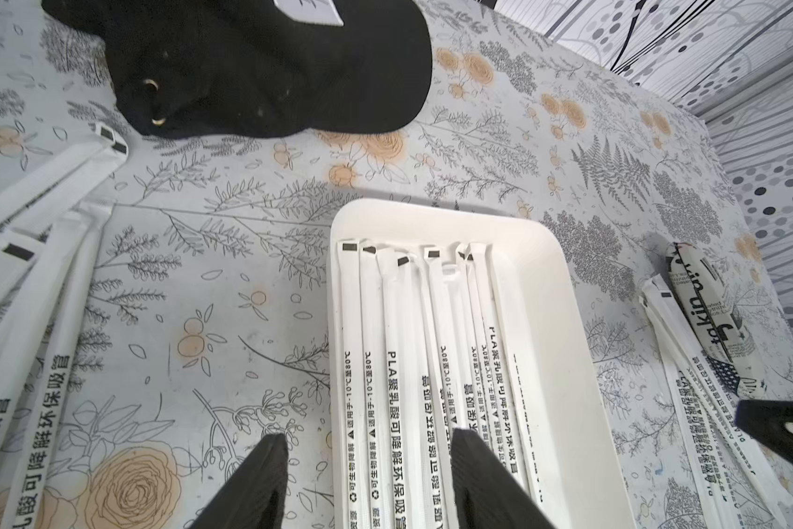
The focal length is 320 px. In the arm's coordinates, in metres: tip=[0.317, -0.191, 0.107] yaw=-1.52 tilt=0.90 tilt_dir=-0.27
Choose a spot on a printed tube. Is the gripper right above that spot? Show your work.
Printed tube: pixel (708, 319)
Spot straight below the gripper: (301, 422)
Error right in the picture ~ 0.409 m
Error up in the picture ~ 0.078 m
Picture right, in the arm's axes = (cos(yaw), sin(yaw)) = (cos(-1.52), sin(-1.52)) = (0.051, -0.999)
Picture up, in the arm's axes = (-sin(yaw), cos(yaw)) = (0.999, 0.051)
Move = error right * picture right + error up * picture up = 0.409 * (0.051, -0.999) + 0.078 * (0.999, 0.051) = (0.099, -0.405) m
New position = tip + move = (0.317, -0.191) + (0.099, -0.405) = (0.416, -0.596) m
Length of the move = sqrt(0.099**2 + (-0.405)**2) = 0.417 m
Lined up (within 0.02 m)? 0.417 >= 0.02, so no
